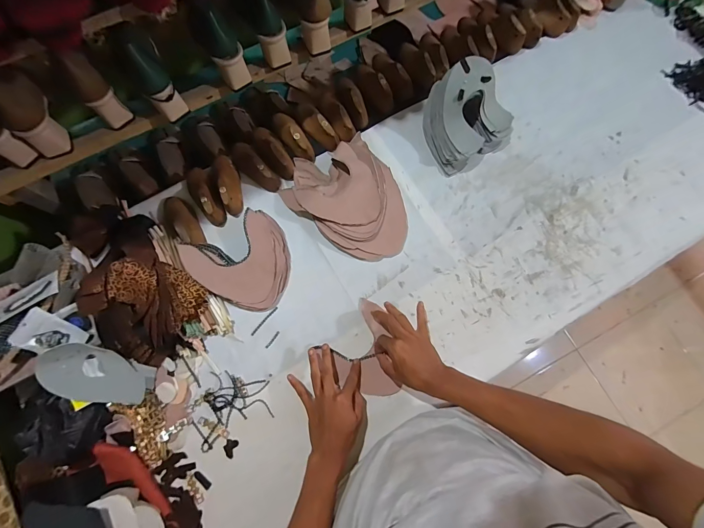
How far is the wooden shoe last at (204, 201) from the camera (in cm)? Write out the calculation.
Opposite edges: (192, 168), (219, 227)
Actual span ≈ 13.4 cm
Span in the image = √((219 - 192)² + (227 - 168)²) = 65 px
Focal length ≈ 320 px
Distance from the camera = focal length · actual span / span in the image = 320 · 13.4 / 65 = 66.0 cm
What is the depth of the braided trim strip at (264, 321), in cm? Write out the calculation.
Opposite edges: (277, 307), (250, 335)
Actual span ≈ 7.5 cm
Span in the image = √((277 - 250)² + (335 - 307)²) = 39 px
Distance from the camera = focal length · actual span / span in the image = 320 · 7.5 / 39 = 61.5 cm
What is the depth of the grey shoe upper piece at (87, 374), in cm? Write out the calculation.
Opposite edges: (34, 366), (153, 383)
Actual span ≈ 20.3 cm
Span in the image = √((153 - 34)² + (383 - 366)²) = 120 px
Distance from the camera = focal length · actual span / span in the image = 320 · 20.3 / 120 = 54.1 cm
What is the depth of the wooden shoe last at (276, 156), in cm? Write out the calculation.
Opposite edges: (253, 130), (293, 178)
Actual span ≈ 13.4 cm
Span in the image = √((293 - 253)² + (178 - 130)²) = 62 px
Distance from the camera = focal length · actual span / span in the image = 320 · 13.4 / 62 = 69.2 cm
